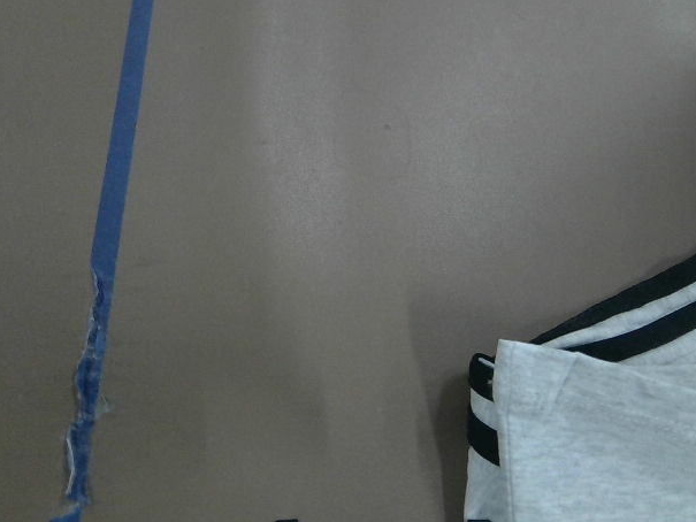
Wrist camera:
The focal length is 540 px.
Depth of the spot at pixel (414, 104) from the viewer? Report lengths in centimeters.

approximately 27.2 centimeters

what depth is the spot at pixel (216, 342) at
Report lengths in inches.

approximately 8.5 inches

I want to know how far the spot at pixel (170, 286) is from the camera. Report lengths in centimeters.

approximately 21.8 centimeters

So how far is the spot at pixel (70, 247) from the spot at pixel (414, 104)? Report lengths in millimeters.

approximately 173 millimeters

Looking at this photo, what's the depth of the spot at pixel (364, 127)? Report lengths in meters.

approximately 0.261 meters

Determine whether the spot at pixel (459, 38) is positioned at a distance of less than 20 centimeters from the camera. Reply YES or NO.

NO

